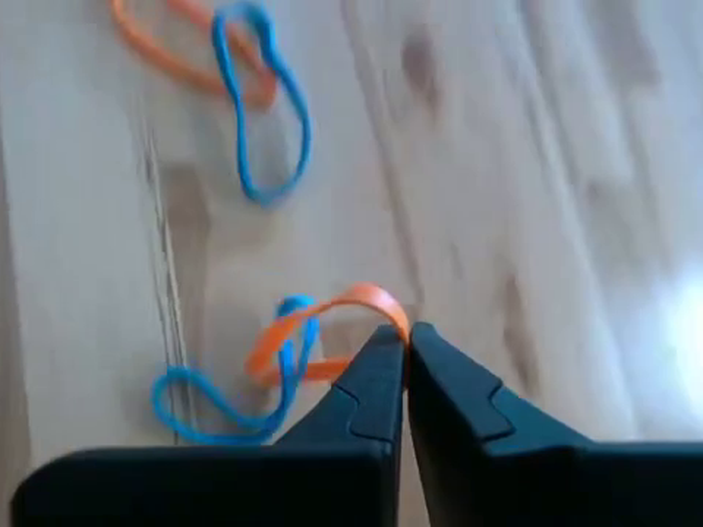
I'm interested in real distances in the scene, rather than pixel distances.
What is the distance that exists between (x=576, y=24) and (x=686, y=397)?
194mm

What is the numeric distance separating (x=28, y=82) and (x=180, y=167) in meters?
0.053

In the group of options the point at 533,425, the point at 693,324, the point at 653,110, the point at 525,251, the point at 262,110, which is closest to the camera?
the point at 533,425

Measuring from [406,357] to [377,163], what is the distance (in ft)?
0.384

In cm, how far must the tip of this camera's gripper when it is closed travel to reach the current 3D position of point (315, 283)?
6.7

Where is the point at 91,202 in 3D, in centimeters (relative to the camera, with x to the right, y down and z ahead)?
(-8.2, -1.9, 15.2)

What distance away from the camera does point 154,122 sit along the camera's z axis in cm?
16.4

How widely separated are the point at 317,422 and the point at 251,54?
6.20 inches

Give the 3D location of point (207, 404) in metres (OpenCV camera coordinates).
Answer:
(-0.045, 0.044, 0.150)

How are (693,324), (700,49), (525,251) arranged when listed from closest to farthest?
(525,251)
(693,324)
(700,49)

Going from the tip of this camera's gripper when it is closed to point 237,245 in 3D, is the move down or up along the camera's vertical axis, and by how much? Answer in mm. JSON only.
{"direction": "up", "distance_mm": 25}

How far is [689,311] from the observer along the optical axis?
226 millimetres

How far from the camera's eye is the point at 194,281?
157mm

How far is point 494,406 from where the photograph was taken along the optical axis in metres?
0.067

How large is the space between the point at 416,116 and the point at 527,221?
67 millimetres

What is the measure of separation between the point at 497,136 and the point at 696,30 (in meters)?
0.180

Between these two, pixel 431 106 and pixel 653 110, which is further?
pixel 653 110

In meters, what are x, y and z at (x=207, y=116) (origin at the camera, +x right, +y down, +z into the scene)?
(-0.051, -0.052, 0.171)

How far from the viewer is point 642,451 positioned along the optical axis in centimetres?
3.5

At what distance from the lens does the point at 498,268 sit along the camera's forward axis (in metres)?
0.196

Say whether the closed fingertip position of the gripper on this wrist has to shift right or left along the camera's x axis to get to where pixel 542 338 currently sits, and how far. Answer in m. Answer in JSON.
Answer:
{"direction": "right", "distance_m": 0.066}

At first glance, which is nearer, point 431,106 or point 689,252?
point 431,106

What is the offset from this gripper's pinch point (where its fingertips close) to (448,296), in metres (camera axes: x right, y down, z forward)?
(0.025, -0.006, 0.077)

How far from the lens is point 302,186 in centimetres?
17.6

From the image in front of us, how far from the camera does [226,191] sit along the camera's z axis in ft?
0.547

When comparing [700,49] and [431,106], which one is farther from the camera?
[700,49]

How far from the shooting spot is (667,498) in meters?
0.034
